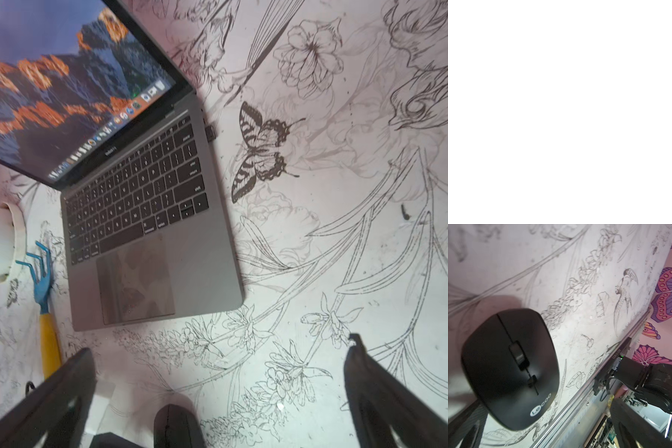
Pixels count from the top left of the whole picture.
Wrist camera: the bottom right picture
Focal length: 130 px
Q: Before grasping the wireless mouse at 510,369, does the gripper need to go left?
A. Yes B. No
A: A
